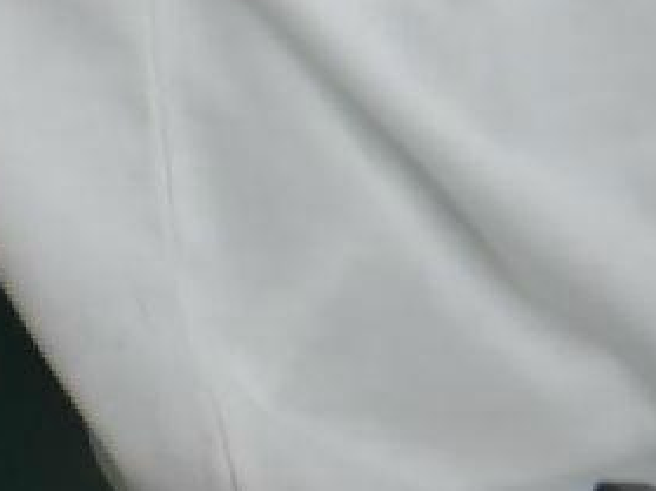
Where along the depth axis is the spot at (273, 358), counting from the camera? 257 mm.
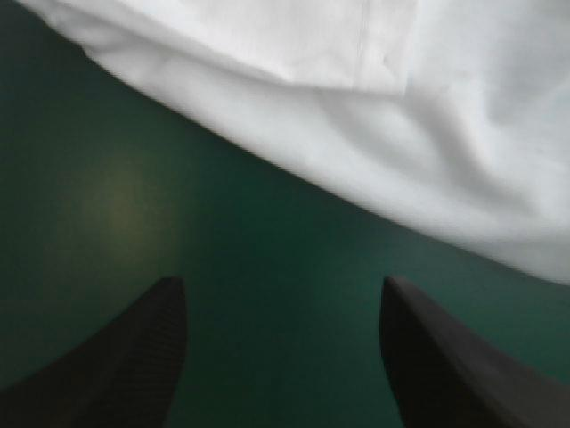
Where along the depth axis is the spot at (36, 382), counting from the camera? 70 mm.
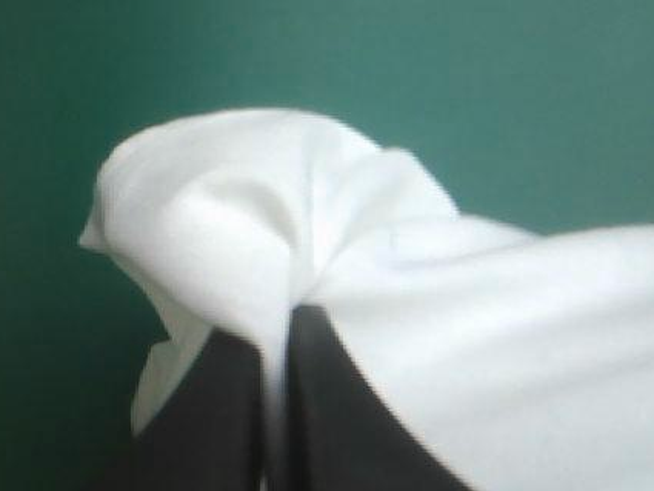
Where along the depth axis is the spot at (63, 66), counting from the camera? 288 mm.
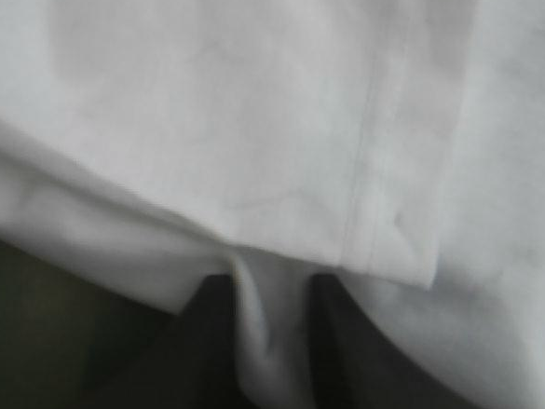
Where along the depth axis is the spot at (291, 248), counting from the camera? 116 mm.
